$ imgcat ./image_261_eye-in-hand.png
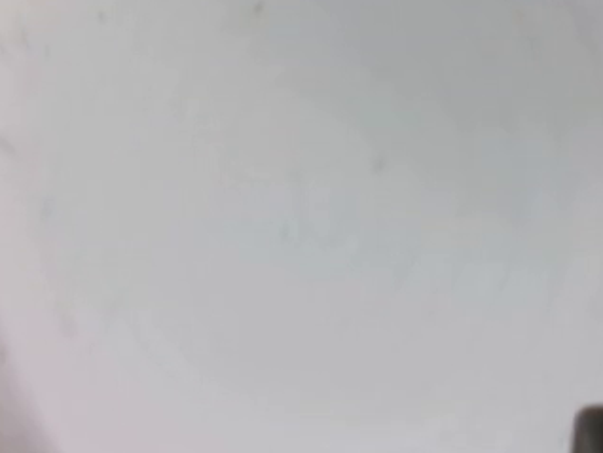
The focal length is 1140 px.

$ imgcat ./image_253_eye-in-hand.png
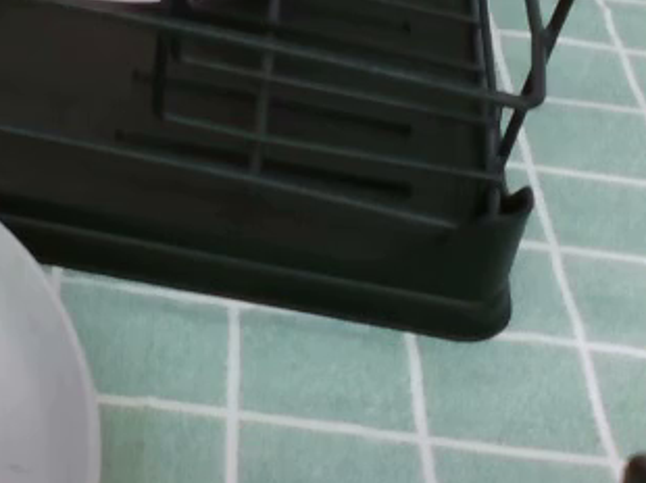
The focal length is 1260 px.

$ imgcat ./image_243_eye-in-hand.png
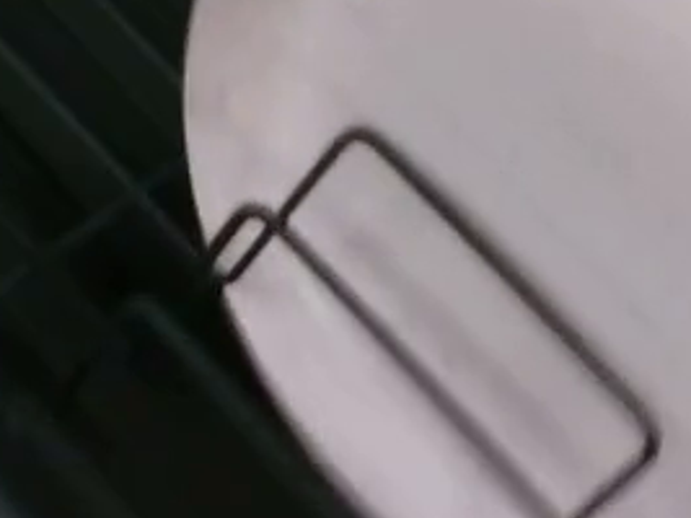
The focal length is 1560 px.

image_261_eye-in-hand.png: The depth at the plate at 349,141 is 198 millimeters.
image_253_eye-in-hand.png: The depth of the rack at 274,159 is 406 millimeters.
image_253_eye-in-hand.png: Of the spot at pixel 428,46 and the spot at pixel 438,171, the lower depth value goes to the spot at pixel 438,171.
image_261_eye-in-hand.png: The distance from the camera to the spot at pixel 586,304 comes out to 189 millimeters.
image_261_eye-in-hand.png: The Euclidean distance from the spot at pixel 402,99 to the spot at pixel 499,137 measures 18 millimeters.
